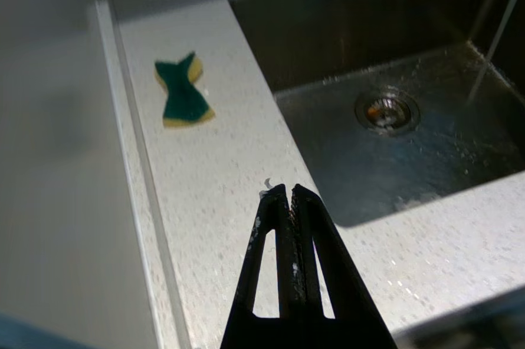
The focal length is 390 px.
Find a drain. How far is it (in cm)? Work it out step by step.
Position in the image: (386, 106)
Endpoints: (359, 119), (416, 104)
Span in the image = √((416 - 359)² + (119 - 104)²) = 59 px
Physical span ≈ 10.8 cm
Depth = focal length · physical span / span in the image = 390 · 10.8 / 59 = 71.4 cm
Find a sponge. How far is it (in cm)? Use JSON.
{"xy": [189, 110], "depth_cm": 40.4}
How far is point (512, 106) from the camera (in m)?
0.67
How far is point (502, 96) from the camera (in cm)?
67.9
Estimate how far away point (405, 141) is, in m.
0.66
